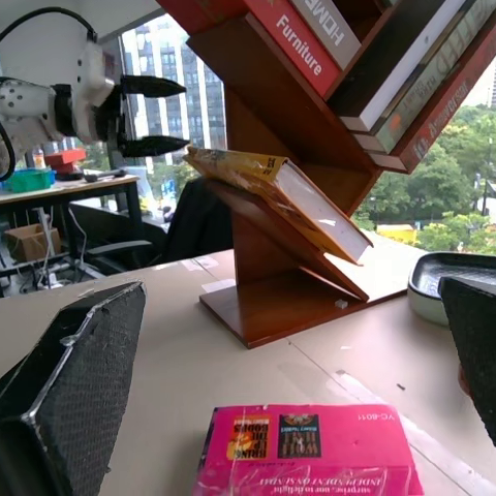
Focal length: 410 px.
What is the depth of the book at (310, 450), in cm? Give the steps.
True size ≈ 13.9 cm
Edges: (203, 450), (409, 450)
Apparent size = 409 - 203 = 206 px
Distance = focal length × true size / apparent size = 410 × 13.9 / 206 = 27.7 cm
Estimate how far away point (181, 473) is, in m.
0.298
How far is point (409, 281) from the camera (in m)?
0.516
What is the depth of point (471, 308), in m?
0.087
